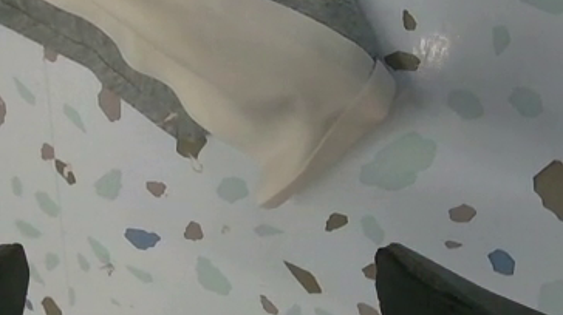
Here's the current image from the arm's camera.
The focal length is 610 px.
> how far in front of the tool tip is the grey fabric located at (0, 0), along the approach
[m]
0.122 metres.
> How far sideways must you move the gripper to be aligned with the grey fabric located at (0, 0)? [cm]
Left: 7.8 centimetres.
